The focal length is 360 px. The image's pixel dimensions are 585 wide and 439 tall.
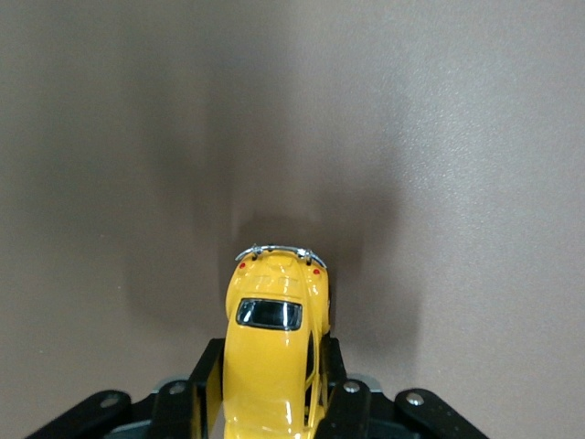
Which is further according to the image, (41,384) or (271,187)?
(41,384)

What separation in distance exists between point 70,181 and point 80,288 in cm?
5.6

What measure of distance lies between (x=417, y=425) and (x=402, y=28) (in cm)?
14.2

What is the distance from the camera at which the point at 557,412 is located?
15.5 centimetres

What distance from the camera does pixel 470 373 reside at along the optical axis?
15.9 cm

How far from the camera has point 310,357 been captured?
5.46 inches

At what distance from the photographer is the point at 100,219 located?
0.584ft

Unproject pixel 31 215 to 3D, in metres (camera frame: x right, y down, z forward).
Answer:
(-0.139, -0.004, 0.185)

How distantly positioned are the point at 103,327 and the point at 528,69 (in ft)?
0.758

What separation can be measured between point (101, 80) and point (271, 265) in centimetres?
12.1

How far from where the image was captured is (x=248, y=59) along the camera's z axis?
153mm

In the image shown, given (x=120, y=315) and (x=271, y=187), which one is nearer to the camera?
(x=271, y=187)

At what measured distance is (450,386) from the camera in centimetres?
16.2

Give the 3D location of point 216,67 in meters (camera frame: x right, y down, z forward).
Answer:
(-0.035, -0.069, 0.156)

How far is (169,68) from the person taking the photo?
160 mm

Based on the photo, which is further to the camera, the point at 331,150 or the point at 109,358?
the point at 109,358

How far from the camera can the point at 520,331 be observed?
15.3cm

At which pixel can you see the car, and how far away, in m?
(272,334), 0.132 m
